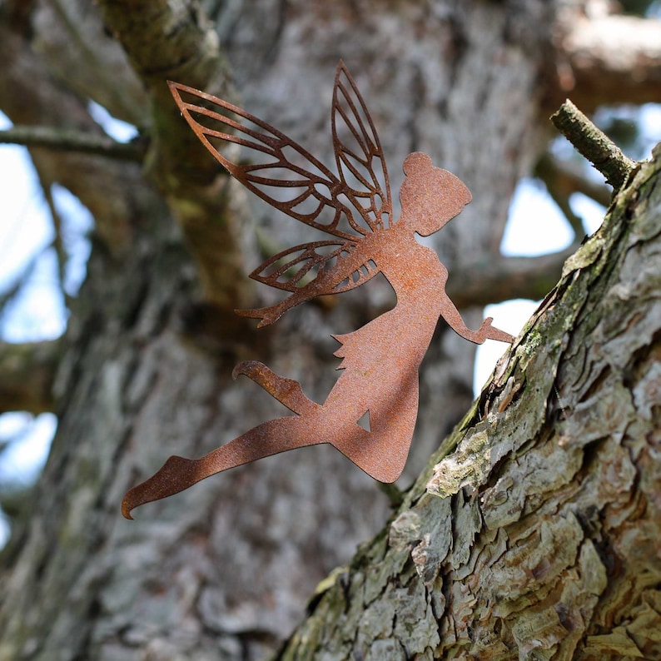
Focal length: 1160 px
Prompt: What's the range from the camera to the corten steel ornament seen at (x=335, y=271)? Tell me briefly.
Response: Around 22.4 inches.

